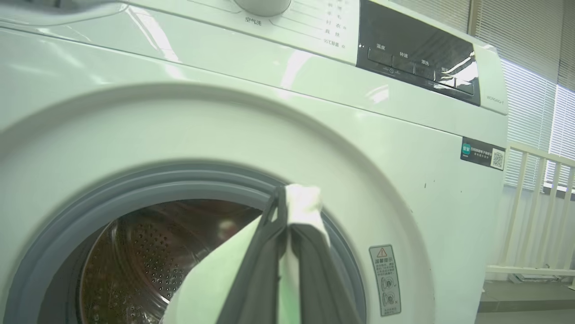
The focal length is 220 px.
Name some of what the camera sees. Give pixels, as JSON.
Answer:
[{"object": "white cloth", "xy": [303, 202]}, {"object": "drum", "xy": [134, 261]}]

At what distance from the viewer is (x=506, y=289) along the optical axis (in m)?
1.145

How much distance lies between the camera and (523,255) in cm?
114.2

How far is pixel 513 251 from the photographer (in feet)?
3.712

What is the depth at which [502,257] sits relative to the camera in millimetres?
1146
